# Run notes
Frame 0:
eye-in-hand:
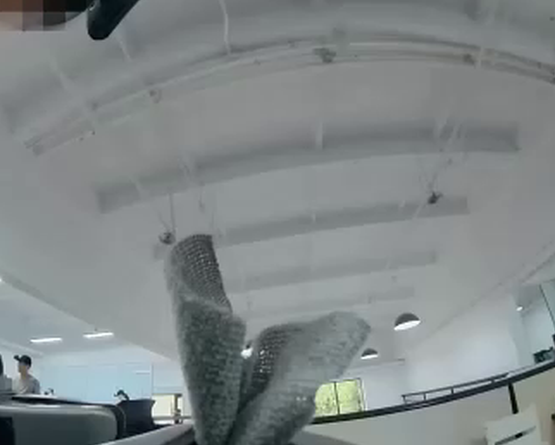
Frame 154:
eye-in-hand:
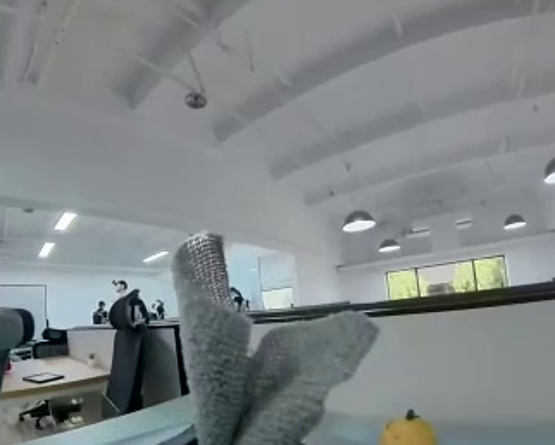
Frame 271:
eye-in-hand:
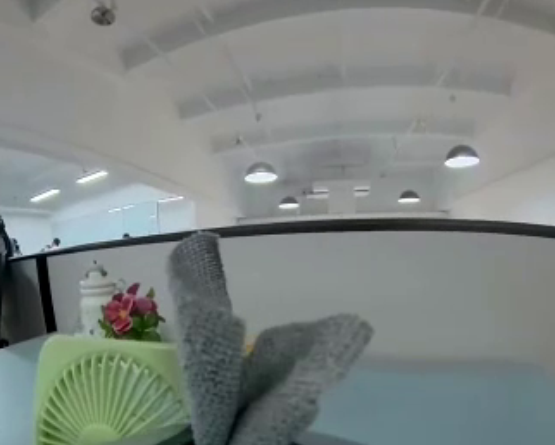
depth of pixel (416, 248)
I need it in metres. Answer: 0.44m
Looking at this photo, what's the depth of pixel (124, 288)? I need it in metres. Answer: 0.55m
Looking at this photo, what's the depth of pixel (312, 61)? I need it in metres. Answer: 3.64m
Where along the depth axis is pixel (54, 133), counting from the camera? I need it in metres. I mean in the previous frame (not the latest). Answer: 1.99m
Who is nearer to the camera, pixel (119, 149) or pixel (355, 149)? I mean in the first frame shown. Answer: pixel (119, 149)
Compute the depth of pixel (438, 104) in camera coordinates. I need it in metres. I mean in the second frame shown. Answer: 3.66m
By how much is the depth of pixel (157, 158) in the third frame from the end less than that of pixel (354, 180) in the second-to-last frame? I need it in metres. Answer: 2.59m
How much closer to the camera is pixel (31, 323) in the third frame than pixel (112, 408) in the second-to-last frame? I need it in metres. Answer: 0.10m
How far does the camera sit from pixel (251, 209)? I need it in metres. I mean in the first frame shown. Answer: 3.73m
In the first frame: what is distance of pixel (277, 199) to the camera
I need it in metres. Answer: 3.65m
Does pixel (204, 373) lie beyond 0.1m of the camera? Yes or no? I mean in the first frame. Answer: no
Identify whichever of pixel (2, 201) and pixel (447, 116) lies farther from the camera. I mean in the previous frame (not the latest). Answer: pixel (447, 116)
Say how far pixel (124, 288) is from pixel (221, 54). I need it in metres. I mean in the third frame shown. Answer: 3.62m
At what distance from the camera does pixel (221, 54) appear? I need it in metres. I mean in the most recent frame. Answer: 3.26m
